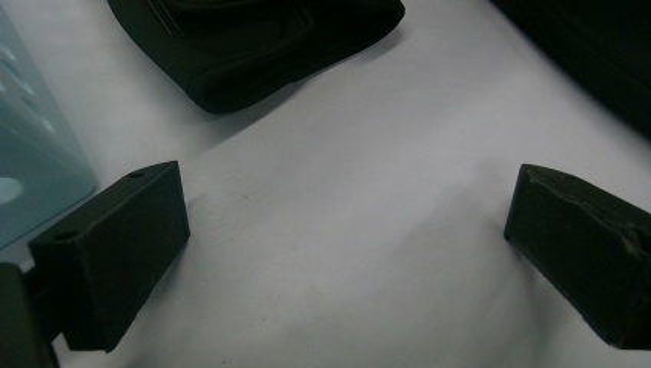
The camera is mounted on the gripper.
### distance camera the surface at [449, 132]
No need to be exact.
11 cm.

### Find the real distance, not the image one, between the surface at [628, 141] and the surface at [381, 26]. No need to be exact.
10 cm.

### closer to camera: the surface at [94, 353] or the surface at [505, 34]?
The surface at [94, 353].

